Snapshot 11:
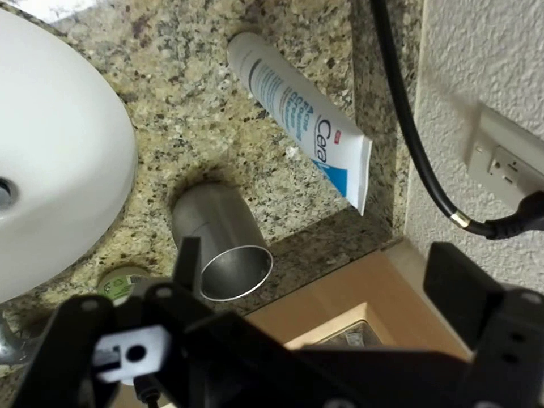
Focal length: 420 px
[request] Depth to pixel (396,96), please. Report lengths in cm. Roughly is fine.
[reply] 25
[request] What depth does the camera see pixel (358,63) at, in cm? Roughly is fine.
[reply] 42
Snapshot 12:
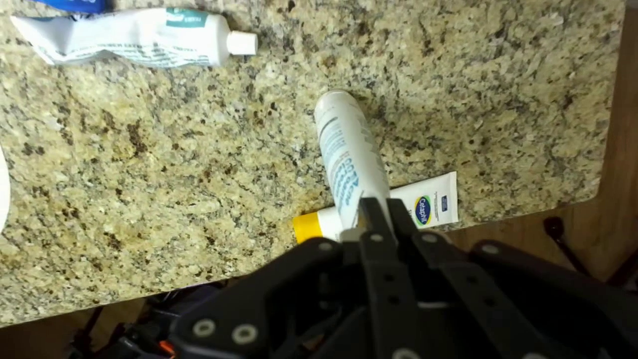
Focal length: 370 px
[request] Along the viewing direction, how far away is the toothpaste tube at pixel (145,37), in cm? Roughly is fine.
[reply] 25
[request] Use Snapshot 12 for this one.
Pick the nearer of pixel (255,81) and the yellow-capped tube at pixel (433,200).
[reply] pixel (255,81)
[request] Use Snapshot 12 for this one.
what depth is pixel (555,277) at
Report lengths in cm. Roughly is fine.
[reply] 11
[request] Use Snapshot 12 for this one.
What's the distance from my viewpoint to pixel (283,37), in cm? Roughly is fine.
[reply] 28
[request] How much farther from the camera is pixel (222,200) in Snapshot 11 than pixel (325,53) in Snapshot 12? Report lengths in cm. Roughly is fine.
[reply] 13
